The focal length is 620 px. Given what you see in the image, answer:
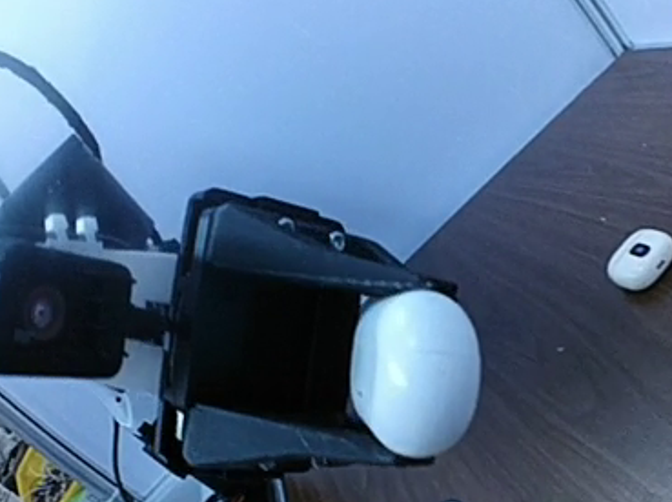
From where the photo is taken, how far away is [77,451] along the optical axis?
838 mm

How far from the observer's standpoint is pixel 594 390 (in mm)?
388

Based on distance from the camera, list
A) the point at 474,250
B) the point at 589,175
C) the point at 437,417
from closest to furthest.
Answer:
the point at 437,417 → the point at 589,175 → the point at 474,250

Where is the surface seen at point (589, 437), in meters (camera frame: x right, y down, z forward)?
(0.160, 0.120, 0.360)

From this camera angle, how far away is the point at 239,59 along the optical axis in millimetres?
759

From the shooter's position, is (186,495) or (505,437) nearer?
(505,437)

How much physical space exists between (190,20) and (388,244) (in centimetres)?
39.8

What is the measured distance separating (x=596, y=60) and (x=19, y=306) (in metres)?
0.889

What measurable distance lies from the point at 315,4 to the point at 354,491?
58.6 centimetres

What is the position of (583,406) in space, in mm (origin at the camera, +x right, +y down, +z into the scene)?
(166, 106, 385)

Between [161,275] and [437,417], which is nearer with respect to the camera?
[437,417]

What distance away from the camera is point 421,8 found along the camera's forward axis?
2.580ft

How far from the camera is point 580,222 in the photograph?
55.7 cm

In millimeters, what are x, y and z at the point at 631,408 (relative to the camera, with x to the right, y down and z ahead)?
(185, 100, 350)

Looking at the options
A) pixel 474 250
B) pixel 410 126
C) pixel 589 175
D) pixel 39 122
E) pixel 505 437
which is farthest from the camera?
pixel 410 126

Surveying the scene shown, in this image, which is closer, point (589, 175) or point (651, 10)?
point (589, 175)

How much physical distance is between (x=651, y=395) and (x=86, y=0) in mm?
755

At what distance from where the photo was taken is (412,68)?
0.800 meters

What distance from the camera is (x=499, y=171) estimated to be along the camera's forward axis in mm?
787

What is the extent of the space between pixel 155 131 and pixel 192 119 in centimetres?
4.9

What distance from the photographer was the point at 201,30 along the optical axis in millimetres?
743

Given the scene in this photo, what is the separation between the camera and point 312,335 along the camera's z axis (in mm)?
221

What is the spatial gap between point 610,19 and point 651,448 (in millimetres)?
690
